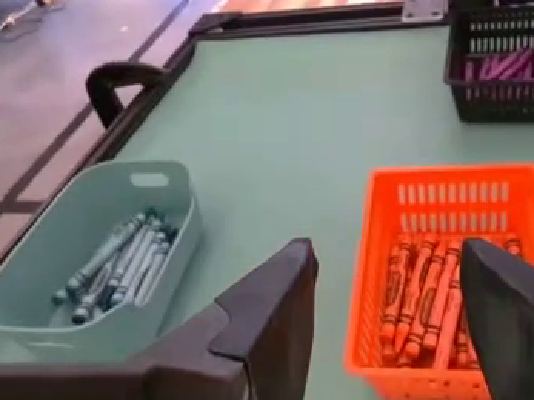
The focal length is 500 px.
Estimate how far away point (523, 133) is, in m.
0.451
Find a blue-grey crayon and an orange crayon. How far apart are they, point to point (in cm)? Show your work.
Blue-grey crayon: pixel (123, 233), depth ≈ 40.2 cm
Orange crayon: pixel (400, 257), depth ≈ 34.8 cm
Gap in the image plane ≈ 21.8 cm
Depth gap = 40.2 - 34.8 = 5.4 cm
Distance = sqrt(gap in the image plane^2 + depth gap^2) = sqrt(21.8^2 + 5.4^2) = 22.5 cm
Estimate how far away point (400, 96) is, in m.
0.527
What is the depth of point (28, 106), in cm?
245.8
